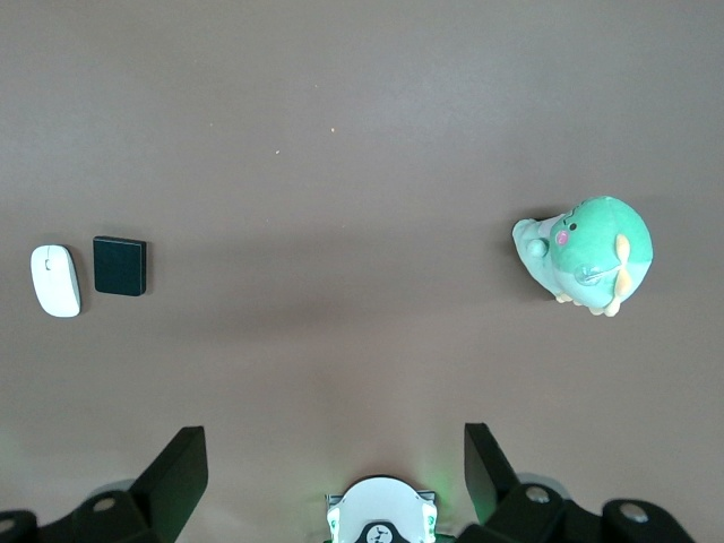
Measured point to point, the phone at x=119, y=266 and pixel x=707, y=223 are 0.852 meters apart.
Along the viewing axis, pixel x=60, y=499 lies beyond pixel x=157, y=471 by 0.652 meters.
A straight line from pixel x=154, y=274 to the mouse at x=54, y=281 would be 0.146 meters long.
The phone at x=119, y=266 has a depth from the camera of 0.643 meters.
The distance from the camera to pixel x=467, y=92 comes out to 0.582 meters.
